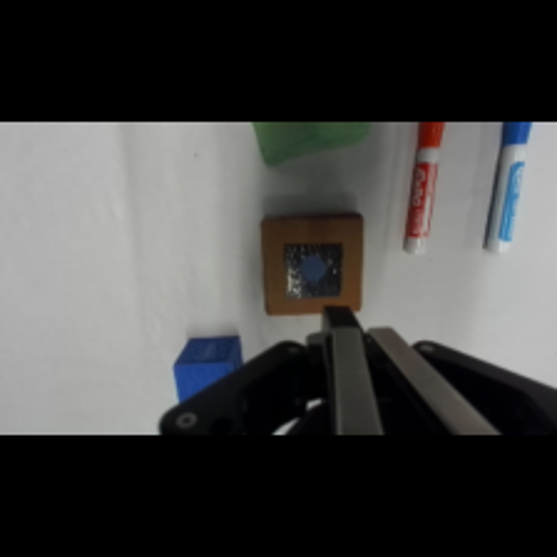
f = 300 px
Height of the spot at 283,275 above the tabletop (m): 0.04
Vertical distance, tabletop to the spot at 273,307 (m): 0.04
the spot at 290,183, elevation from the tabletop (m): 0.00
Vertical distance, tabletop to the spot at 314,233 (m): 0.04
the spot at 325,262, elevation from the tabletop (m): 0.03
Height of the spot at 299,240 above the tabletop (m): 0.04
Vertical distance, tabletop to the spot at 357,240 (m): 0.03
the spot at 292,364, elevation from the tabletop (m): 0.21
